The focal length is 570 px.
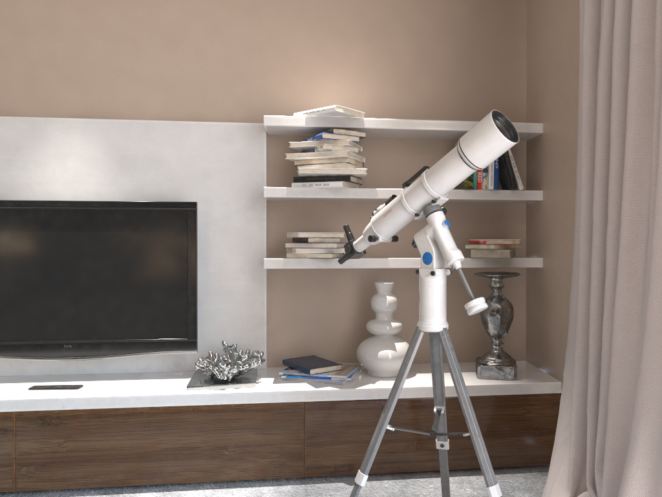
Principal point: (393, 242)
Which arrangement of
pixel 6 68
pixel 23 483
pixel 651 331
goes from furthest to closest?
1. pixel 6 68
2. pixel 23 483
3. pixel 651 331

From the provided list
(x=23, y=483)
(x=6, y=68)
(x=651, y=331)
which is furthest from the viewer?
(x=6, y=68)

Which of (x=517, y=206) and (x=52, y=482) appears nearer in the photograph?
(x=52, y=482)

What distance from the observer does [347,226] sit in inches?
83.0

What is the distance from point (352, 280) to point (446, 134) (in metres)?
0.87

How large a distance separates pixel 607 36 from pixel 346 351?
1.85 m

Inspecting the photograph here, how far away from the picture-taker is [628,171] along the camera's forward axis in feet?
5.41

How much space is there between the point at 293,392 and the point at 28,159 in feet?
5.42

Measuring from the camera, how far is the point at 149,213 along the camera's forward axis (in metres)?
2.58

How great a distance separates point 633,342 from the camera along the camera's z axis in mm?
1604

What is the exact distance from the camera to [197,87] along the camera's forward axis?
9.11ft

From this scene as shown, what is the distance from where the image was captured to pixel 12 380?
256cm

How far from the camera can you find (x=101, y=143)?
2.68 m

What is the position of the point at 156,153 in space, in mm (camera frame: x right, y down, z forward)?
(-1129, -425, 2713)

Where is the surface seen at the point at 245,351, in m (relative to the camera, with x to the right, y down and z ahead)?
(-0.69, 0.50, 2.65)

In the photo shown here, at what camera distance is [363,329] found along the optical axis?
9.48 ft

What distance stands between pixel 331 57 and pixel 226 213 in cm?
94

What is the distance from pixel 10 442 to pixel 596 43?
270cm

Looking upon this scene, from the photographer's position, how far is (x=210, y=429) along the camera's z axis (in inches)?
92.9

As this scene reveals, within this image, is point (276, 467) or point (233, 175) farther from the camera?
point (233, 175)

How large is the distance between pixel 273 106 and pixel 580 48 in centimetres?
148

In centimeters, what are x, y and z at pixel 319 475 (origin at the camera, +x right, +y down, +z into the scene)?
(-31, 99, 242)

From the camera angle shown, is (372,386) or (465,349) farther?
(465,349)
